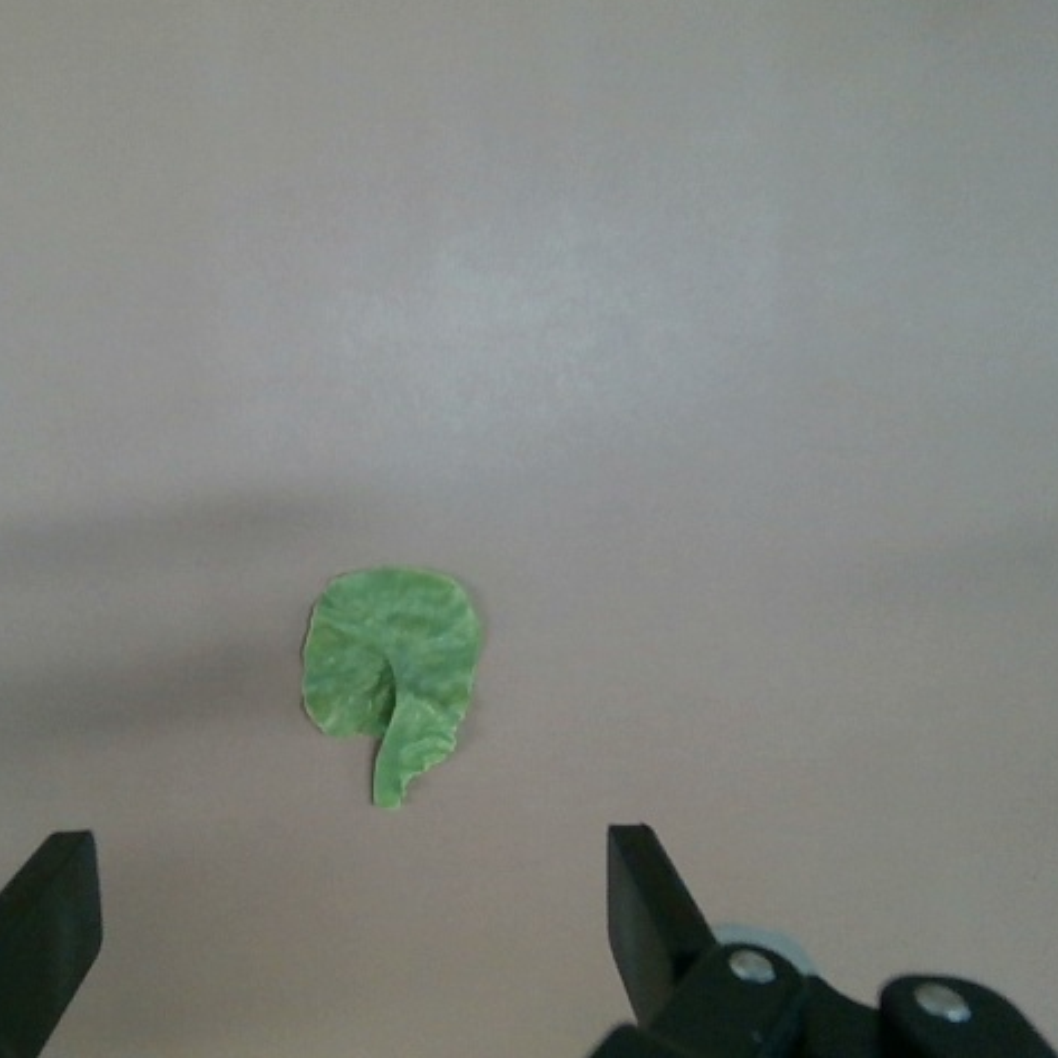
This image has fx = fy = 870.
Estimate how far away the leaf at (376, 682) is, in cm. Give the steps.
True size ≈ 10.0 cm
Edges: (305, 669), (467, 700)
Apparent size = √((467 - 305)² + (700 - 669)²) = 165 px
Distance = focal length · true size / apparent size = 870 · 10.0 / 165 = 52.7 cm
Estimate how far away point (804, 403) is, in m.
0.513
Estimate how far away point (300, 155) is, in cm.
48.4
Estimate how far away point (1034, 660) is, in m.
0.540
